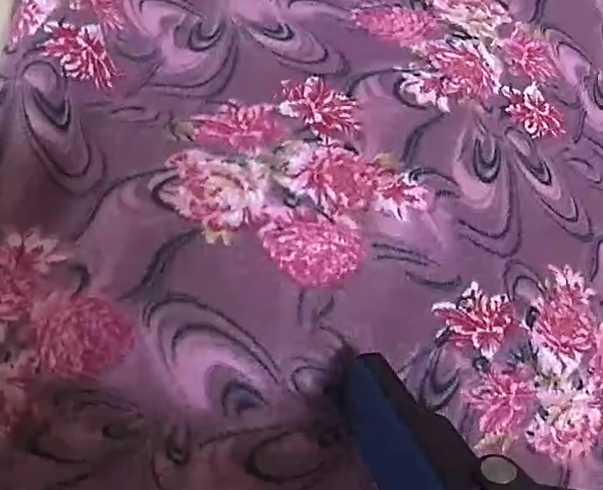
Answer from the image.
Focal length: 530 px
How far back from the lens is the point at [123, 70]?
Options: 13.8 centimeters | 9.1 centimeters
13.8 centimeters

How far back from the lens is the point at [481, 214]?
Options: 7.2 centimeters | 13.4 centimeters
13.4 centimeters

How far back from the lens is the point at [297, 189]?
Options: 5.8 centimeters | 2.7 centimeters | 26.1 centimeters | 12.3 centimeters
12.3 centimeters

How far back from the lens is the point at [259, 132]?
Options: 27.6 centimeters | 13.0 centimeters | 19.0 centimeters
13.0 centimeters

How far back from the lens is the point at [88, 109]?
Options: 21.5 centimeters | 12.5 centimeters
12.5 centimeters

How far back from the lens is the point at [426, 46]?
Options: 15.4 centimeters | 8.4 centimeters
15.4 centimeters

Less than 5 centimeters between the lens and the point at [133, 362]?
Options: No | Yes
No

